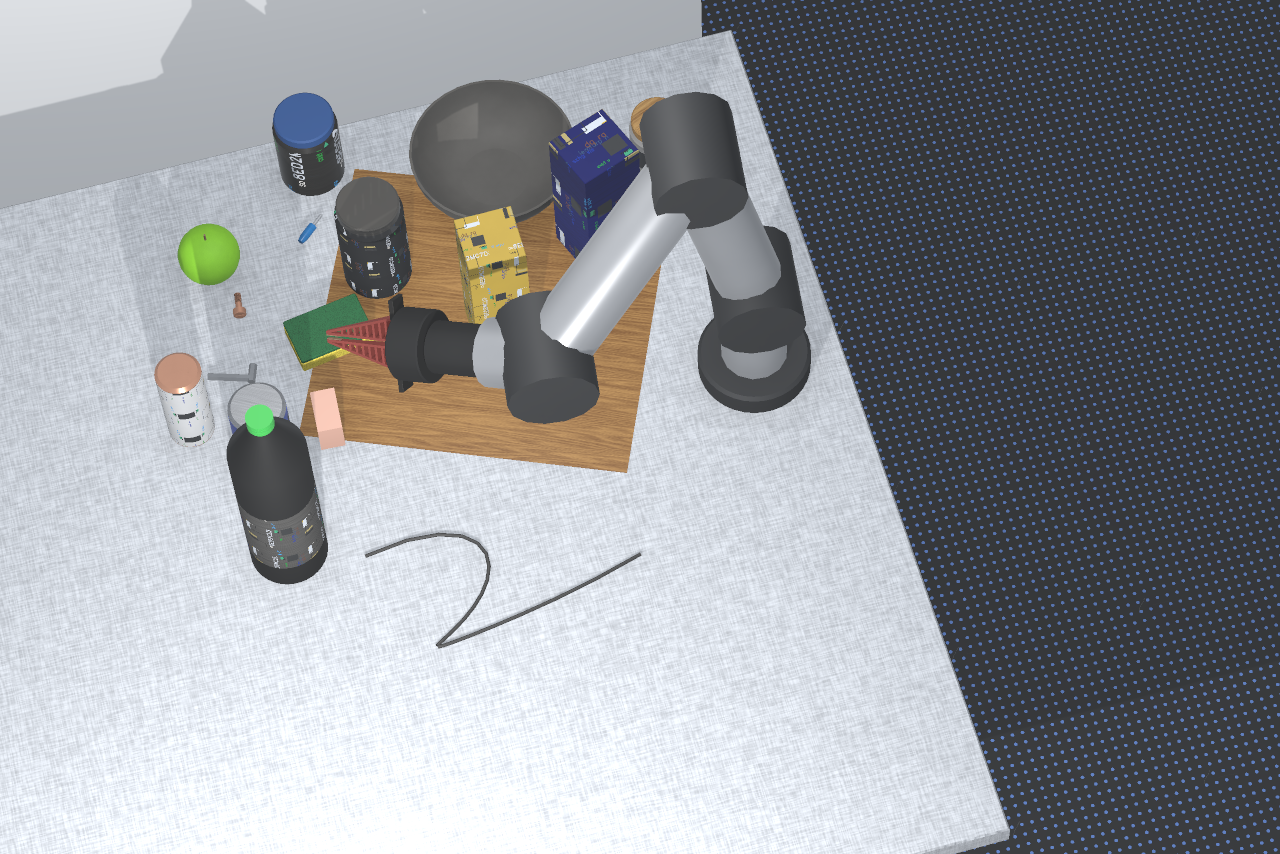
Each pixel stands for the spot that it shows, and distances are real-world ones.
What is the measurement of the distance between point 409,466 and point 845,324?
1275mm

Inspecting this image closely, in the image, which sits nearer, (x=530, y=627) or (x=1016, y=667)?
(x=530, y=627)

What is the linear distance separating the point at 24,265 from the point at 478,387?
565 millimetres

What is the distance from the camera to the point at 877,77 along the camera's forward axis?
5832 millimetres

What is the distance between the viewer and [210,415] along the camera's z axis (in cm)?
449.4

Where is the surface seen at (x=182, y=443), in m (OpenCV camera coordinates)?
(-0.523, 0.019, 4.510)

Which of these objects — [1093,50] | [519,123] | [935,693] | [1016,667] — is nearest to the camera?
[935,693]

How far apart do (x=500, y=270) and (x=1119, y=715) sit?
1.34 m

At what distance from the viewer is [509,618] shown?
440.0cm

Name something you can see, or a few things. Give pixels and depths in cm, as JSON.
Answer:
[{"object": "jar", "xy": [308, 144], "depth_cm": 457.9}, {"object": "hex key", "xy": [236, 377], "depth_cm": 455.3}]

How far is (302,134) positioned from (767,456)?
0.66m

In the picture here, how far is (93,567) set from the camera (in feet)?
14.60

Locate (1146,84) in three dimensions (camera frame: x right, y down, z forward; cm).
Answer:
(74.6, -50.5, 581.4)

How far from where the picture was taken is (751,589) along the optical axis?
4415 mm

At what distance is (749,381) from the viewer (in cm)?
450.2

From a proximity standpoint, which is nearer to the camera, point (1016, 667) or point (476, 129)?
point (476, 129)

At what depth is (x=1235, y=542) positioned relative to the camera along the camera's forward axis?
544.9 cm

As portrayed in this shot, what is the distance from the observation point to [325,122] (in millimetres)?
4587
